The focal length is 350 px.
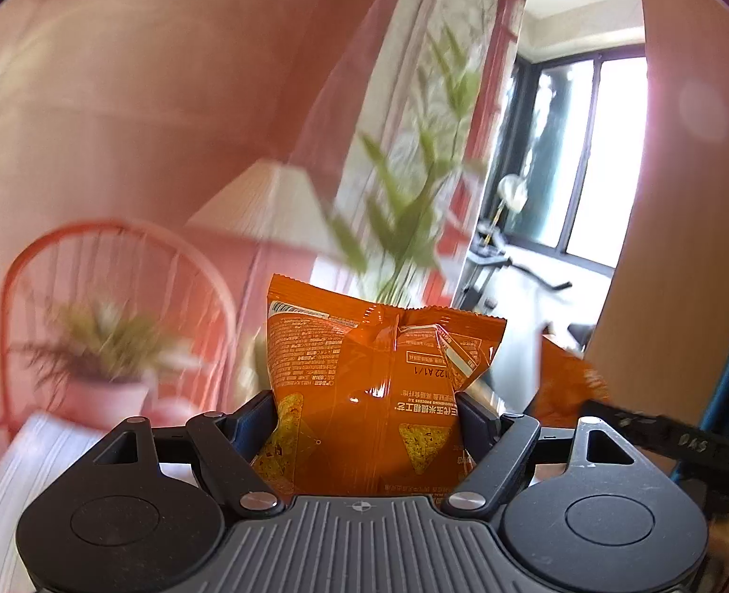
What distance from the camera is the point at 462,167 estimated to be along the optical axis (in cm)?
70.6

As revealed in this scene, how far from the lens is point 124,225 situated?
38.3 centimetres

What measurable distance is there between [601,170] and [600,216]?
0.806 feet

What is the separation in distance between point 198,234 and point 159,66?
25.1 centimetres

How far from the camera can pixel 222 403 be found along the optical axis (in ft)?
1.848

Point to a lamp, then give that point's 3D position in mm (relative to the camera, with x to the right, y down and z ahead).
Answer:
(265, 206), at (-146, -134, 498)

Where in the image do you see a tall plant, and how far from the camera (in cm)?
(406, 216), 65.9 cm

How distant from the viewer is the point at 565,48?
55.06 inches

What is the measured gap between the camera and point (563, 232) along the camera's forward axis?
150.7 centimetres

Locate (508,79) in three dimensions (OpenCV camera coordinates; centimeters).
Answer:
(36.0, -54.8, 71.0)

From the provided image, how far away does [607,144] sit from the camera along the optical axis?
1297 millimetres

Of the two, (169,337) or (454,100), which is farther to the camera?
(454,100)

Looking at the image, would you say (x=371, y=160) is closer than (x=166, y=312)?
No

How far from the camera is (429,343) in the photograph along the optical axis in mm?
142

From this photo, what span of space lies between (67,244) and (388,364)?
46.3 centimetres

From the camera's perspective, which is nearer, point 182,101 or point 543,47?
point 182,101

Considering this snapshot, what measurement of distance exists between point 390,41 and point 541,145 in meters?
1.636

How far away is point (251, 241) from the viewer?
1.657 ft

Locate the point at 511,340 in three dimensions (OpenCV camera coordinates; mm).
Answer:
(691, 199, 1548)
